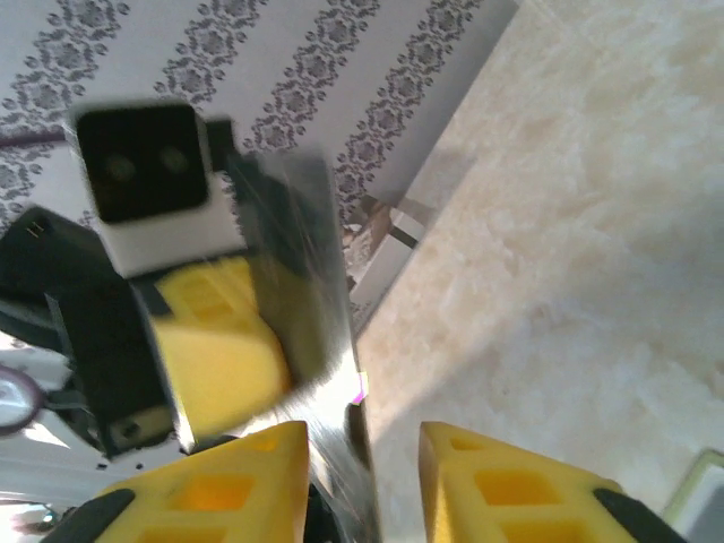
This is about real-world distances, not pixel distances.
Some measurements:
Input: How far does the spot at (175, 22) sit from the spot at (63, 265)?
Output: 20.1 in
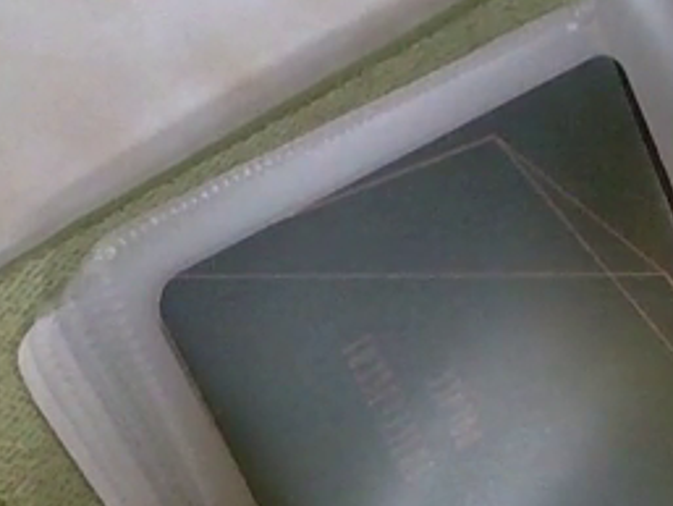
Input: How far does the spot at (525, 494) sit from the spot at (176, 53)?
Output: 2.2 in
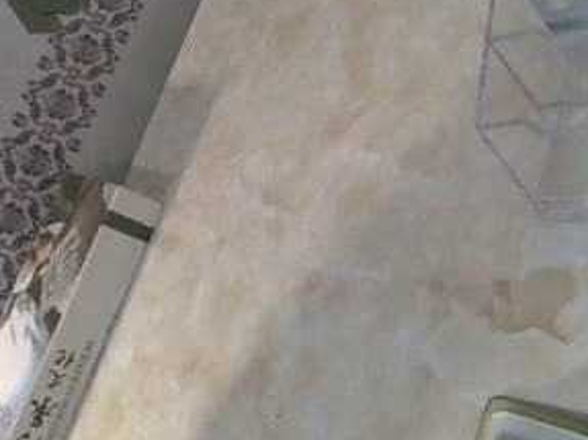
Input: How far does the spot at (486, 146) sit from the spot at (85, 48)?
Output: 21.2 in
